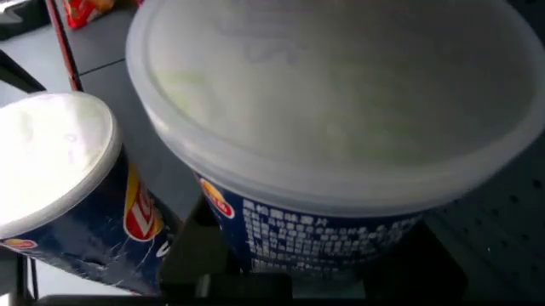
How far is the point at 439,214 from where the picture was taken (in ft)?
0.947

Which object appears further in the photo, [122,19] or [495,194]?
[122,19]

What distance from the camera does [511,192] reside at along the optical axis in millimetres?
212

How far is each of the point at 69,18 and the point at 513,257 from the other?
2.606ft

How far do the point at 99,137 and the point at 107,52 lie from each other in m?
0.505

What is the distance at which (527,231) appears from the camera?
215 mm

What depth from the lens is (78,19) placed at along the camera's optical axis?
1.880ft

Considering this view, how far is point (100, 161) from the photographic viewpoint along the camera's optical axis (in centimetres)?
10.5

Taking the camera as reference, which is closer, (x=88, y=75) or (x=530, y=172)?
(x=530, y=172)

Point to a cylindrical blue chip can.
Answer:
[341,127]

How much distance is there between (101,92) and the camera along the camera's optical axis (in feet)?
1.464

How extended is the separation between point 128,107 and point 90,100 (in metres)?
0.332

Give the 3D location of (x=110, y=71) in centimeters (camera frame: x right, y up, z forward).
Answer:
(-27.3, 14.3, 47.8)

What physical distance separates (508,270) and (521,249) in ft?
0.104

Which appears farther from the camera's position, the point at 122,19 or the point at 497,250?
the point at 122,19

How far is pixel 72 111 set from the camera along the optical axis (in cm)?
11.7

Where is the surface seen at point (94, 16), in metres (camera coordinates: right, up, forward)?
(-0.372, 0.296, 0.593)

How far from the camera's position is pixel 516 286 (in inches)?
9.64
